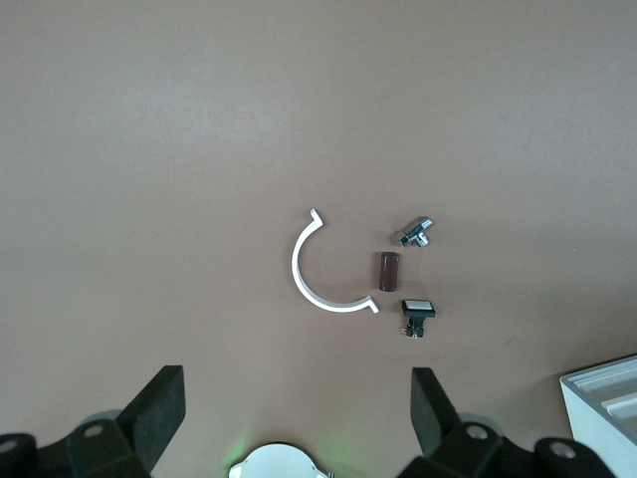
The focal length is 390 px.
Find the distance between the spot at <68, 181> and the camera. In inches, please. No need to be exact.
25 in
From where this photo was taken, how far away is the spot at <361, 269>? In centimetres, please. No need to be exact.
65 cm
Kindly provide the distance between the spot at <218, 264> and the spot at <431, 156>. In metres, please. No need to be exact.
0.39 m
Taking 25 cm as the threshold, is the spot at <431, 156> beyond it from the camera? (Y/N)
Y
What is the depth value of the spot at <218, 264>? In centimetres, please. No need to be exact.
65 cm
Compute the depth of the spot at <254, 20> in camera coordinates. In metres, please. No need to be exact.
0.57 m
